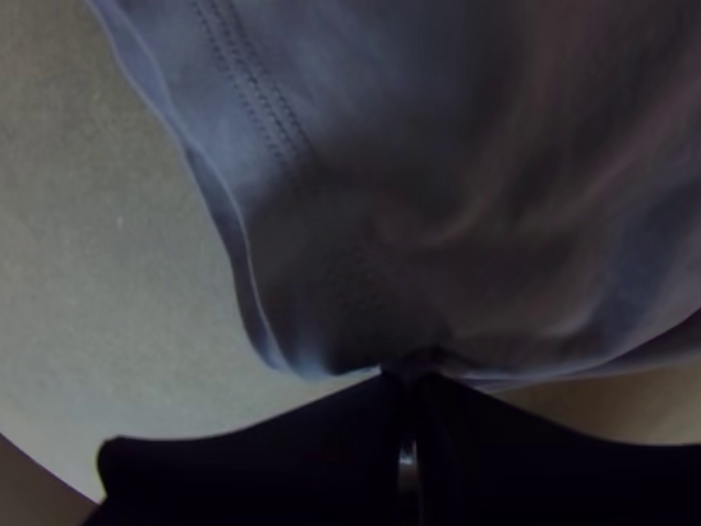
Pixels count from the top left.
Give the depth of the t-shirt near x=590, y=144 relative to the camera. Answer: That's 7.3 cm.
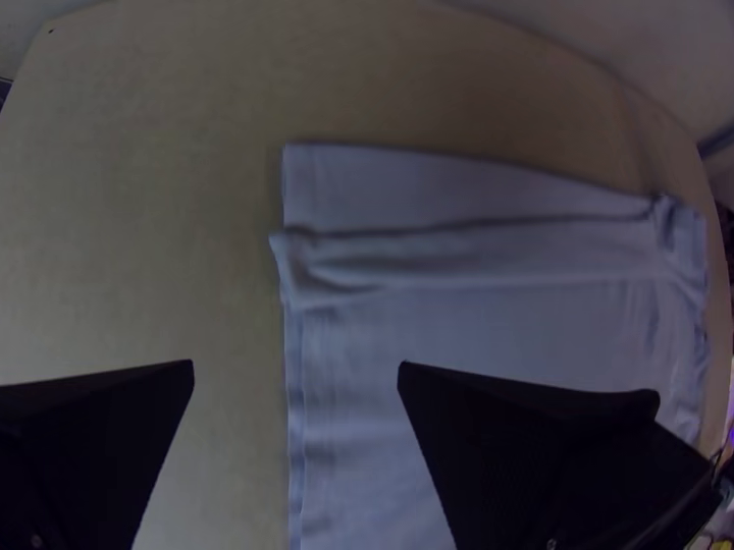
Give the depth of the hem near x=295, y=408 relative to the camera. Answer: That's 20.7 cm.
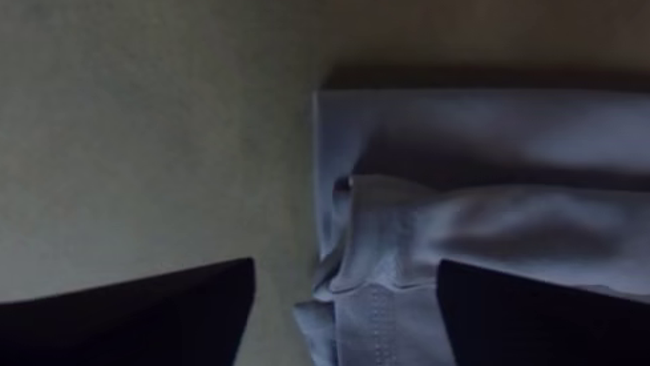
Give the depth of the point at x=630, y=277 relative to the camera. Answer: That's 13.9 cm.
